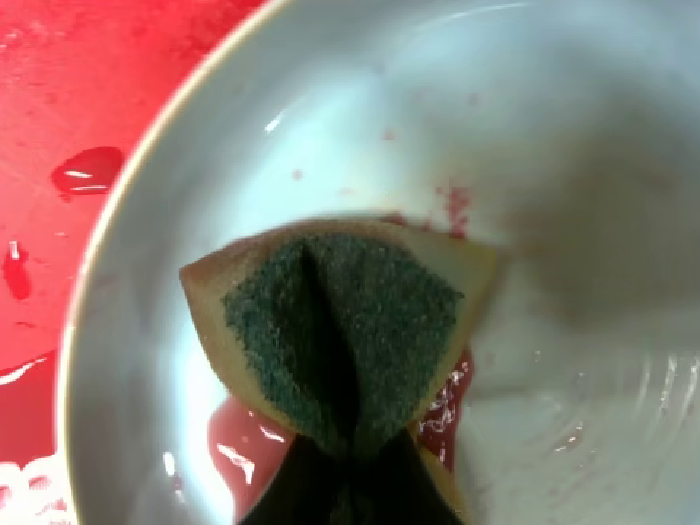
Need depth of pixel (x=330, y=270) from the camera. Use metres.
0.083 metres
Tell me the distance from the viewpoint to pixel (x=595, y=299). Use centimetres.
10.2 centimetres
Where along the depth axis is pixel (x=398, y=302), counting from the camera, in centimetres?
8.5 centimetres
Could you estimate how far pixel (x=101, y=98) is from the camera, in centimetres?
8.4 centimetres
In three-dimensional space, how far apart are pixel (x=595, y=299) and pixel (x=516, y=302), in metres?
0.019 metres
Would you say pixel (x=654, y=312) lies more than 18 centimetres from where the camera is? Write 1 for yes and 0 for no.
0
